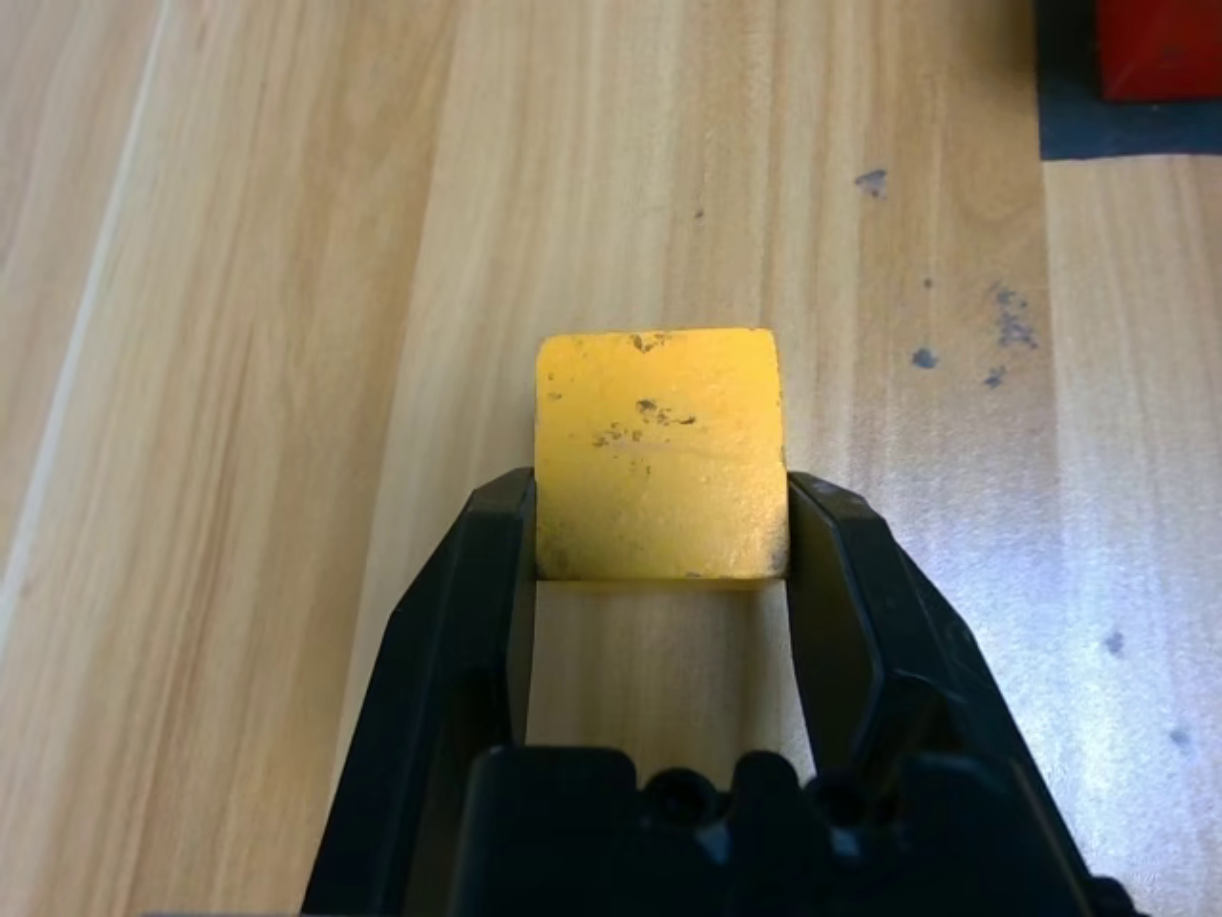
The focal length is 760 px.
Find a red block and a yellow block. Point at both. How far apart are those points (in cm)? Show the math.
Red block: at (1159, 46), depth ≈ 14.5 cm
Yellow block: at (659, 430), depth ≈ 11.3 cm
Offset in the image plane ≈ 12.5 cm
Depth offset = 14.5 - 11.3 = 3.2 cm
Total distance = sqrt(offset in the image plane^2 + depth offset^2) = sqrt(12.5^2 + 3.2^2) = 12.9 cm
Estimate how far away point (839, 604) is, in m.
0.091
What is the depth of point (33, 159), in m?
0.205
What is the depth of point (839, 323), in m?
0.157
